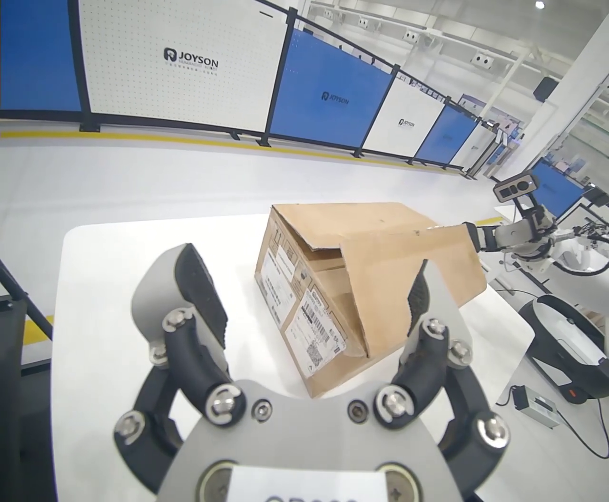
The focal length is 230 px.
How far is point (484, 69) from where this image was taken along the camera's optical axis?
14.433 feet

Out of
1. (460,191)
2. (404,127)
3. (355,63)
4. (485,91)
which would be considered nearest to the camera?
(355,63)

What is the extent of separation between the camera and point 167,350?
71 mm

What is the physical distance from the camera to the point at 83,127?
1.608 meters

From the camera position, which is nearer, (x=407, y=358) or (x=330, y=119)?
(x=407, y=358)

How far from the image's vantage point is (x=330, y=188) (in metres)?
2.275

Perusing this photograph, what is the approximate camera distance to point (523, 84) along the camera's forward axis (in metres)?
4.162

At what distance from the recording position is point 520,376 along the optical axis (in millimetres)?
1324

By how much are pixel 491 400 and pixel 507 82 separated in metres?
6.431

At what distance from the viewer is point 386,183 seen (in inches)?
114.90

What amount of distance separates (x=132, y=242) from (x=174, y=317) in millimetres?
419

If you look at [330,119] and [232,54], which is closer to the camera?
[232,54]

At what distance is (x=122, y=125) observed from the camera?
178.4 cm

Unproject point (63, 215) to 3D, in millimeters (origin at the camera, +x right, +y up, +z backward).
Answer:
(-1266, 180, -1080)

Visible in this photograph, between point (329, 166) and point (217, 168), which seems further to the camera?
point (329, 166)

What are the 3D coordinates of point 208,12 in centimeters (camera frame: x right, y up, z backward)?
(-73.9, 171.1, -149.7)

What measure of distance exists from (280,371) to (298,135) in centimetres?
271.3

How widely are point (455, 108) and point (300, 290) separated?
14.754 feet

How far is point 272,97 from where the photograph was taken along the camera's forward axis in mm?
2153

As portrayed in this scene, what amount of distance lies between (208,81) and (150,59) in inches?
16.67

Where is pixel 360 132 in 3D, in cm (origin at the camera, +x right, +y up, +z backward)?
(65.6, 155.7, -296.7)

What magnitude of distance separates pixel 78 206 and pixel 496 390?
6.064 ft

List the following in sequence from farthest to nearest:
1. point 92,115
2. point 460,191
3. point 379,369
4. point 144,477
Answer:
point 460,191 > point 92,115 > point 379,369 > point 144,477
